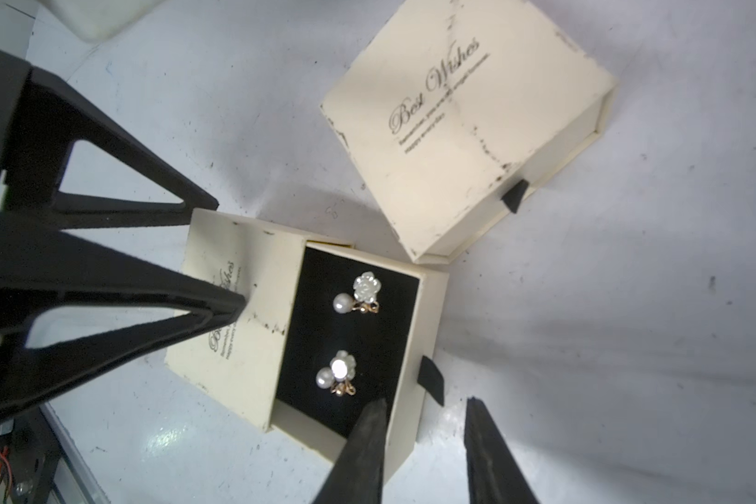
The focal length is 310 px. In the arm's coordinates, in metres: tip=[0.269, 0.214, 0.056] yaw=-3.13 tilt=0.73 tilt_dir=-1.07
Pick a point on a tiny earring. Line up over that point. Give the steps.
Tiny earring: at (334, 378)
Where the gripper would land: (451, 393)
Gap right in the image ≈ -0.050 m
Gap up in the image ≈ 0.003 m
Image right, in the arm's axes = (cos(yaw), sin(yaw)) = (cos(-3.13), sin(-3.13)) = (-1.000, -0.012)
Image up, in the arm's axes = (-sin(yaw), cos(yaw)) = (0.012, -1.000)
Move = gap right × image right + gap up × image up = -0.050 × (-1.000, -0.012) + 0.003 × (0.012, -1.000) = (0.050, -0.002) m
New position = tip + move = (0.269, 0.214) + (0.050, -0.002) = (0.319, 0.212) m
Length of the move = √(0.050² + (-0.002)²) = 0.050 m
Lined up before the move (within 0.02 m)? 0.050 ≥ 0.02, so no
